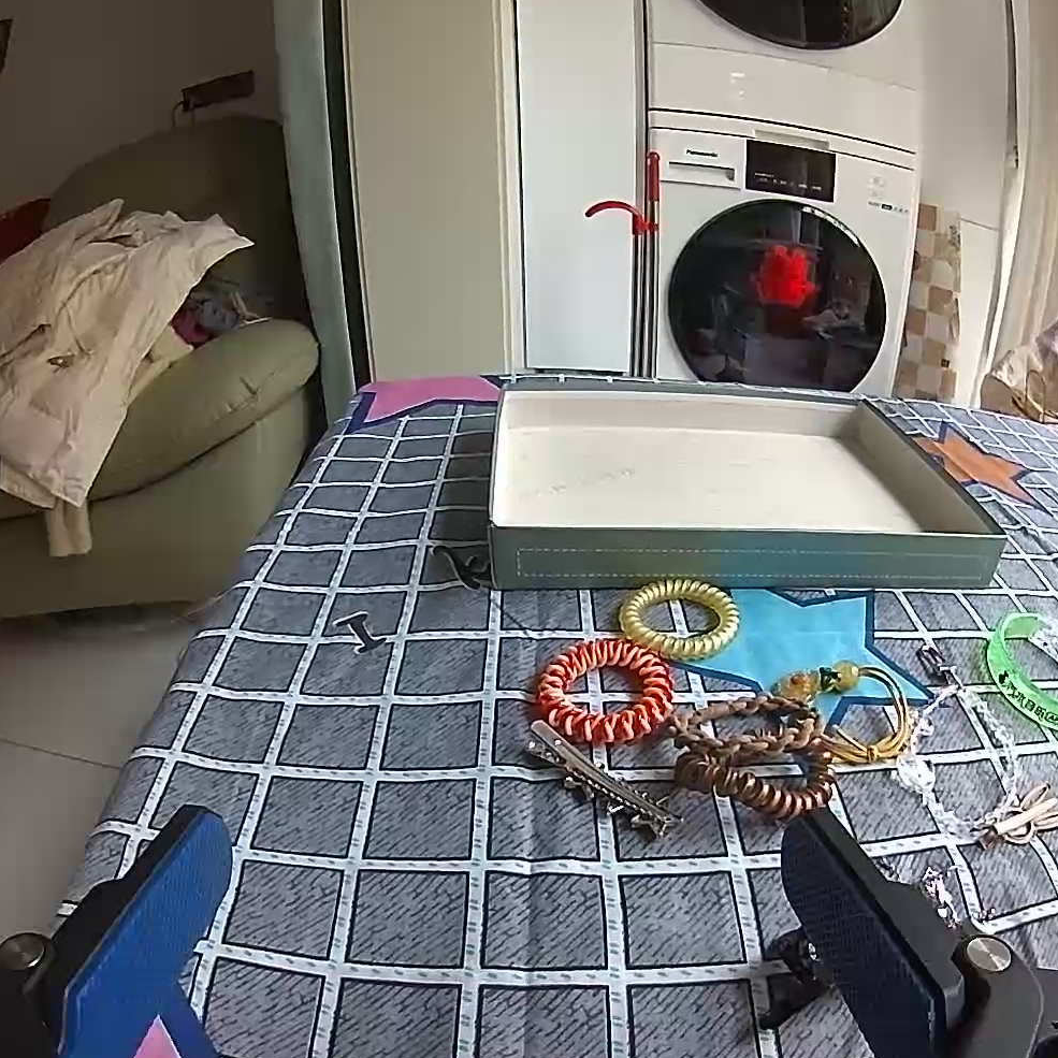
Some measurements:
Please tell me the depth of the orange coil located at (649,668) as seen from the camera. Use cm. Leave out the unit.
26.7

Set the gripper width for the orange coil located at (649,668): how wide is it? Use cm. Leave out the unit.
5.4

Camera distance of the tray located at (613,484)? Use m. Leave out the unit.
0.403

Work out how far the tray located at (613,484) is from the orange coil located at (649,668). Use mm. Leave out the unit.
172

